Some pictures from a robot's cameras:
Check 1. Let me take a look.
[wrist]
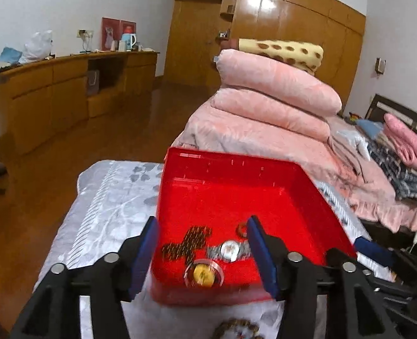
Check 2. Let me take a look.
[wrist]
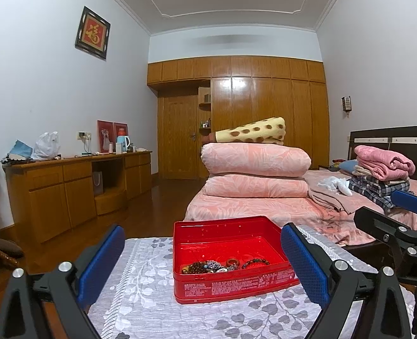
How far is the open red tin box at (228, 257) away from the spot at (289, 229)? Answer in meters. about 0.370m
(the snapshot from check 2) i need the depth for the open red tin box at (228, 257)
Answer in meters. about 0.426m
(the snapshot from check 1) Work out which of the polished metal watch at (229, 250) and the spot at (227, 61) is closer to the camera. the polished metal watch at (229, 250)
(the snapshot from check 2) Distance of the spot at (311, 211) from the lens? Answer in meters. about 0.887m
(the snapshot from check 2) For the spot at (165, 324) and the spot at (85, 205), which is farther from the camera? the spot at (85, 205)
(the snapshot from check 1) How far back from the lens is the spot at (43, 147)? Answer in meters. about 1.064m
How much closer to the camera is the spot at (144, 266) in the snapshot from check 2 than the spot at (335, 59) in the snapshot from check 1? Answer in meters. 1.997m
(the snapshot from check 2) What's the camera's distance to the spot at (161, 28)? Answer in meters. about 3.227m
